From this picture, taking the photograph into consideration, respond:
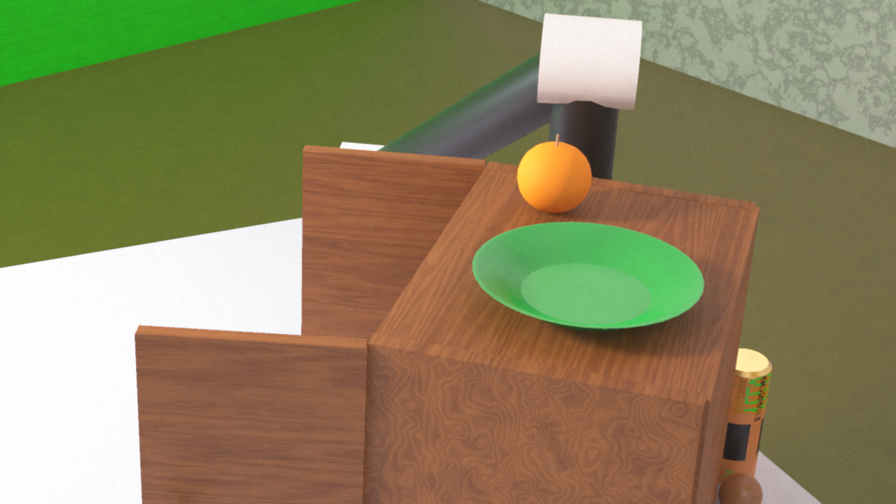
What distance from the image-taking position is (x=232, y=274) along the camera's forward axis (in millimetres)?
1964

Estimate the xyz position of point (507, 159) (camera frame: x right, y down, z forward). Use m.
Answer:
(0.154, -0.241, 4.170)

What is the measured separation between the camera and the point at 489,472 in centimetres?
121.5

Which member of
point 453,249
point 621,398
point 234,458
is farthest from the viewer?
point 453,249

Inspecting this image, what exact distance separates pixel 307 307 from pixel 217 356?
397 mm

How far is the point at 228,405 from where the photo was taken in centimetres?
121.8

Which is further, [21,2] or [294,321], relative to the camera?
[21,2]

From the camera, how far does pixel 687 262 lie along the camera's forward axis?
1.29m

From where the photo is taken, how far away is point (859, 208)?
13.123 feet

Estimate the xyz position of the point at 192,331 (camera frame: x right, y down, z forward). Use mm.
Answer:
(-191, 59, 1200)

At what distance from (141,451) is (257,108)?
3.22 meters

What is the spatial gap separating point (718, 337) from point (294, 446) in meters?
0.34

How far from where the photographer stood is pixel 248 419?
4.012 ft

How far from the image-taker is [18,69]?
14.698 feet

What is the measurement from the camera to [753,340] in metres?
3.37

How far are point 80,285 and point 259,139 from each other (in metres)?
2.31

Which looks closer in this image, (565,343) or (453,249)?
(565,343)

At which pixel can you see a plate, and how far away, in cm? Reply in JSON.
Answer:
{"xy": [588, 275], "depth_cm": 130.5}
